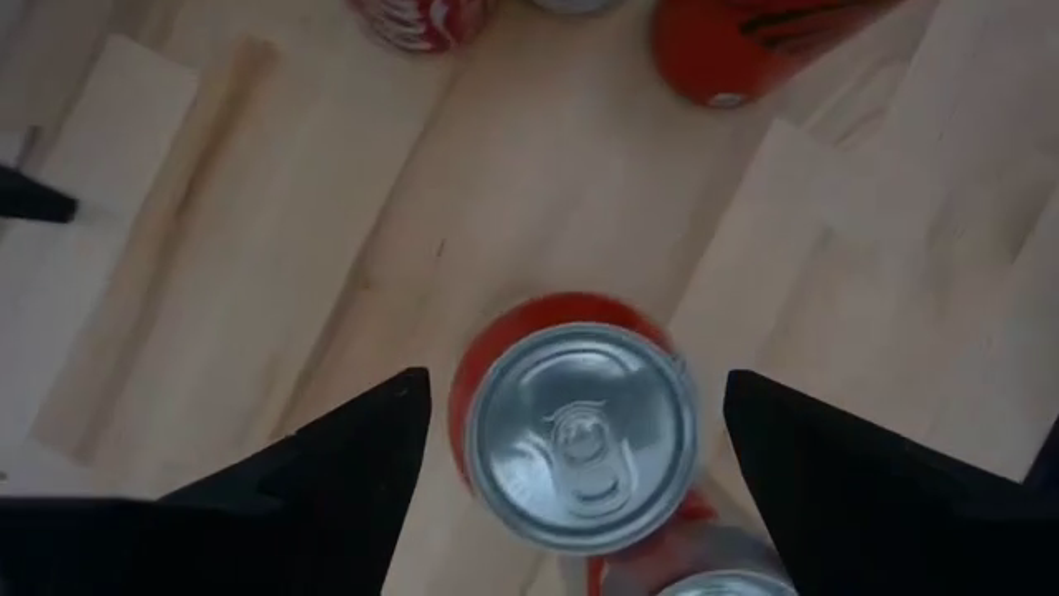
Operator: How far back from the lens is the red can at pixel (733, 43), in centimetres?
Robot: about 18.6 centimetres
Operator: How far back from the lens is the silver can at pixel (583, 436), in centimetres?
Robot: about 12.6 centimetres
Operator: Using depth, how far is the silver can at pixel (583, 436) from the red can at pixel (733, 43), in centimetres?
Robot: about 14.7 centimetres
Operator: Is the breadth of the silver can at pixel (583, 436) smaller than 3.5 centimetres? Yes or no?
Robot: no
